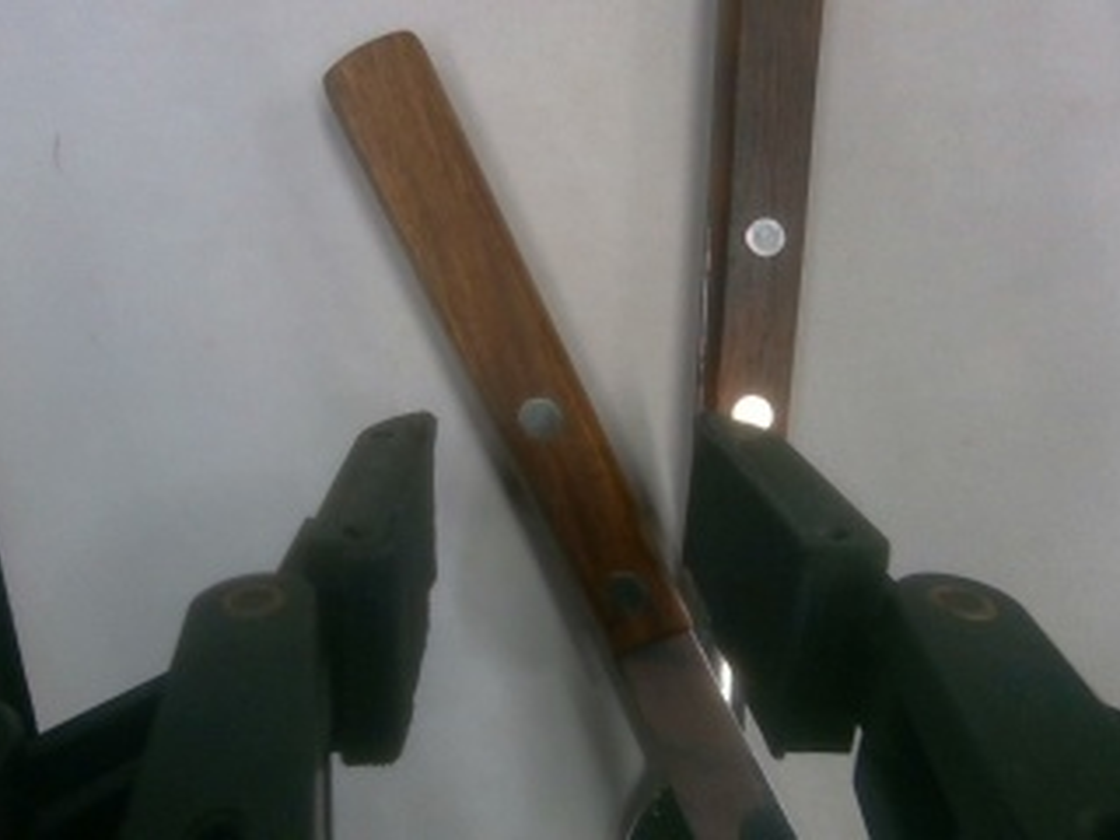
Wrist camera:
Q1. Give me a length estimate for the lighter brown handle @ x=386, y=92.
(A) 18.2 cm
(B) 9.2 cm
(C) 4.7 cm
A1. B

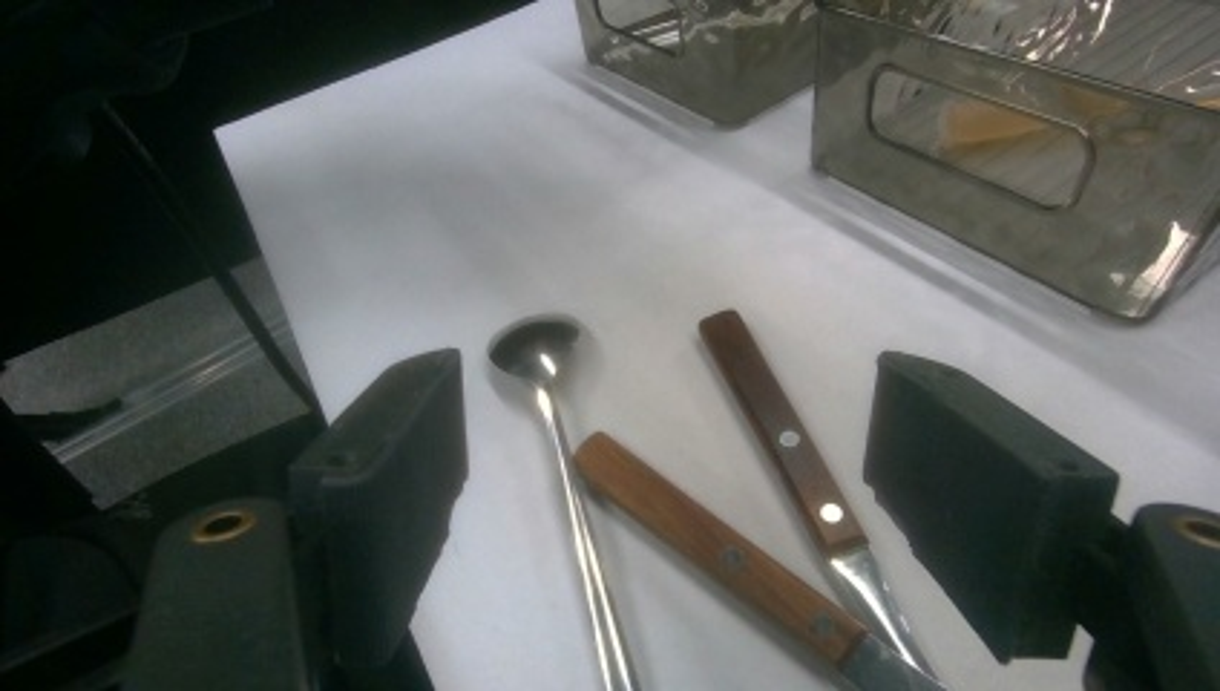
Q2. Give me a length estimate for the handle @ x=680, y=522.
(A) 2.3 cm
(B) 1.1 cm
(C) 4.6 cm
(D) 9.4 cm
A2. D

